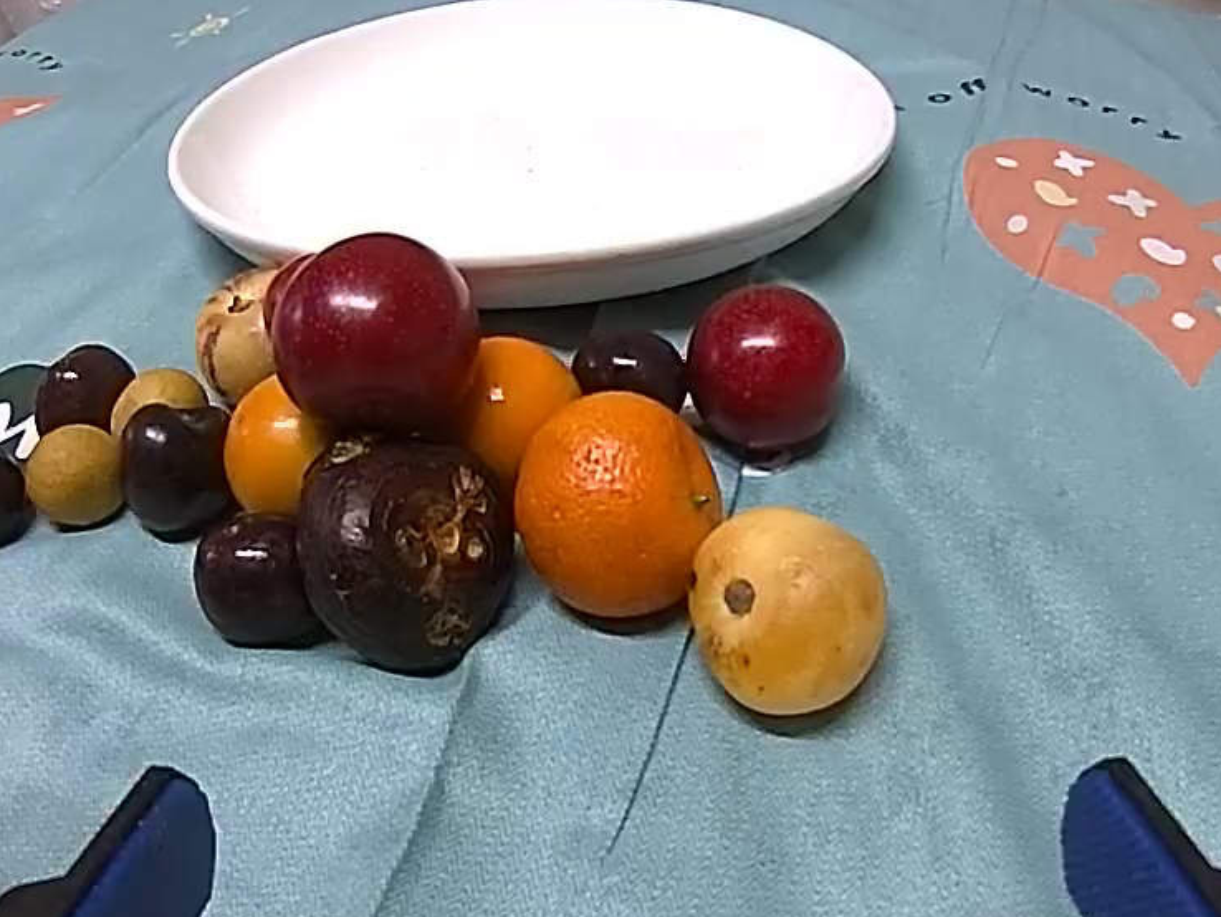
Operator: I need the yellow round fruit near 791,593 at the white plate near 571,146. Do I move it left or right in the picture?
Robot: left
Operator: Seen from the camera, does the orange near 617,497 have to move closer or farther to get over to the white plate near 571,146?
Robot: farther
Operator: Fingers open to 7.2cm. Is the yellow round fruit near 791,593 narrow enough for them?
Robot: yes
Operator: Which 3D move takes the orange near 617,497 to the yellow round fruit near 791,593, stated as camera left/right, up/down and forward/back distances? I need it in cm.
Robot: right 3.1 / down 1.7 / back 1.3
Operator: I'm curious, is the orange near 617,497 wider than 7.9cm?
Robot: no
